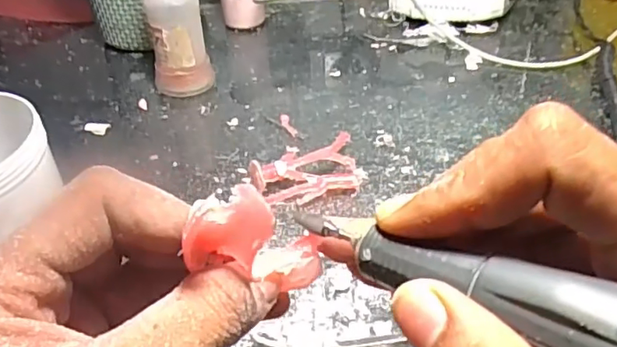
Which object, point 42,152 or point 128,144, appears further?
point 128,144

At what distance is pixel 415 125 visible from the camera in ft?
1.254

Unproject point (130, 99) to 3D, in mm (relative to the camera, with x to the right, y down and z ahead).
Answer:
(-131, -54, 421)

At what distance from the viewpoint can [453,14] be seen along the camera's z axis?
18.62 inches

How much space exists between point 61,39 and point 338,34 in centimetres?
24.2

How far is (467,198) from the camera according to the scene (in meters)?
0.133

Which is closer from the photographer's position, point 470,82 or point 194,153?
point 194,153

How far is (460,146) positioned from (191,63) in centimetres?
19.5

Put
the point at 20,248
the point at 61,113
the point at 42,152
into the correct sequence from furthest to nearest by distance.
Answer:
the point at 61,113 → the point at 42,152 → the point at 20,248

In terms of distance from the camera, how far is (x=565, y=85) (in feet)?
1.358

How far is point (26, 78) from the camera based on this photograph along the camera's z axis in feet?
1.465

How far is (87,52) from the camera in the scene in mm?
481

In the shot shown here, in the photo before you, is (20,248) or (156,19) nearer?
(20,248)

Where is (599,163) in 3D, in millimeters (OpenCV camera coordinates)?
(61, -2, 119)

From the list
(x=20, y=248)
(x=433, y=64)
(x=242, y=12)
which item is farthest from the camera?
(x=242, y=12)

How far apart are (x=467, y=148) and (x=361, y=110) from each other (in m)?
0.079

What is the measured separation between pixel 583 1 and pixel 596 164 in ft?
1.596

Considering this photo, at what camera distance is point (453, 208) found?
0.442 ft

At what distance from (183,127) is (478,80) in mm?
218

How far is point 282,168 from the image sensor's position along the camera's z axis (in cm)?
32.7

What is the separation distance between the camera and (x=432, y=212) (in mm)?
138

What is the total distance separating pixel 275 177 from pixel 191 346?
7.62 inches

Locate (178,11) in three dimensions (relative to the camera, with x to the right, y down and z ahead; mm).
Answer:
(-88, -110, 387)
